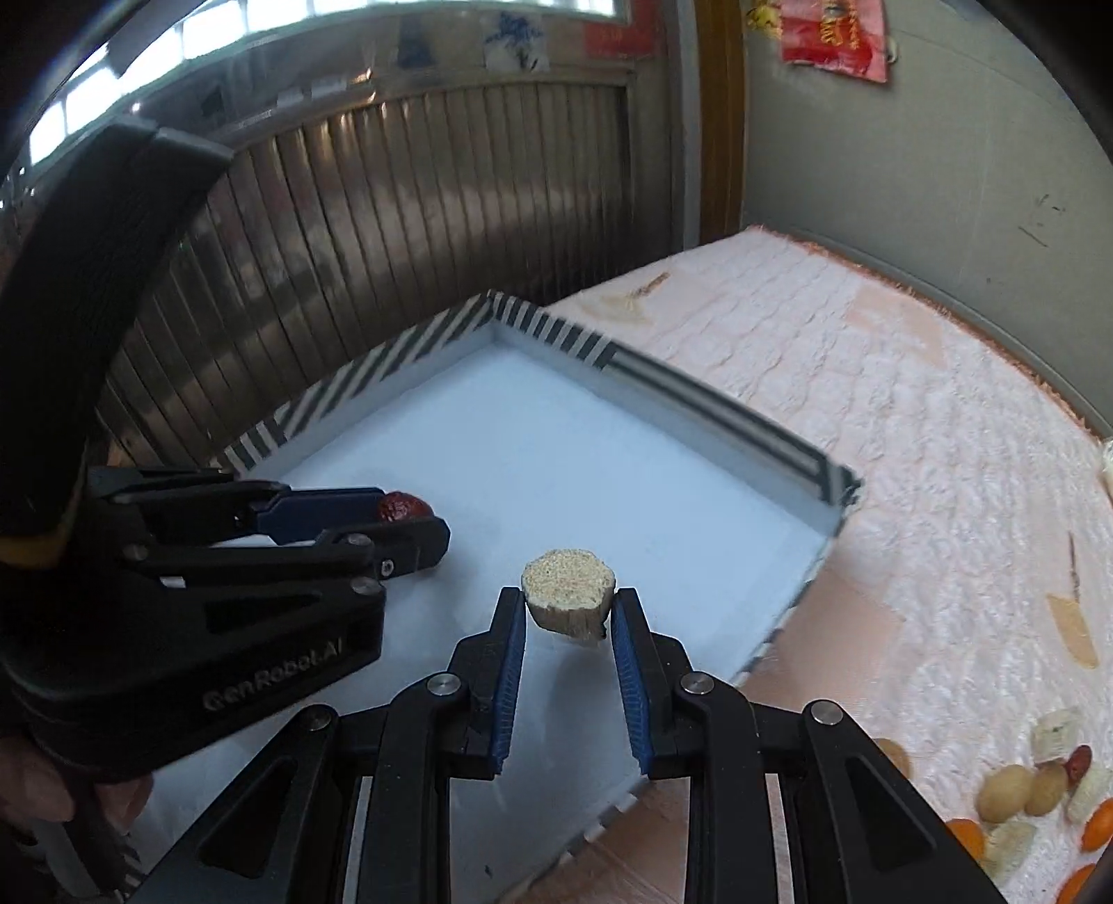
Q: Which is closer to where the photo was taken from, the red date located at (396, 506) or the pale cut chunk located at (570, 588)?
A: the pale cut chunk
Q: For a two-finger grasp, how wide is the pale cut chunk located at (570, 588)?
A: approximately 2.5 cm
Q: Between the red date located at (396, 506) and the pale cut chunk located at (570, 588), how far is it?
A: approximately 7.9 cm
